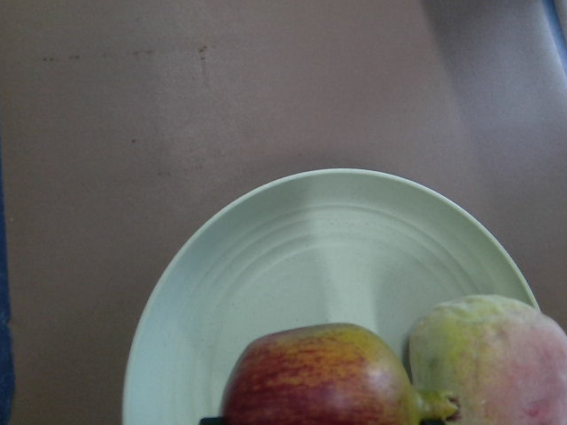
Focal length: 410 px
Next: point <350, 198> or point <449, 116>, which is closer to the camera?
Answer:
point <350, 198>
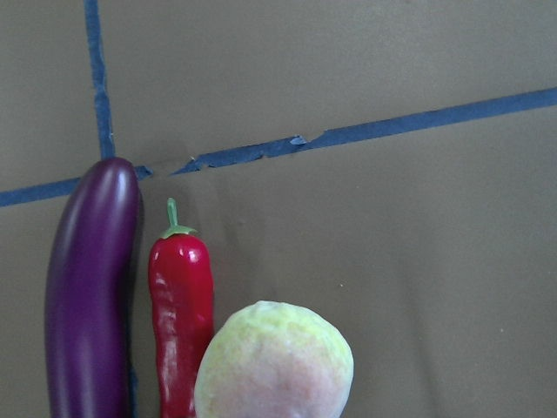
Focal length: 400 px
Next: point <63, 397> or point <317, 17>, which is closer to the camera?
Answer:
point <63, 397>
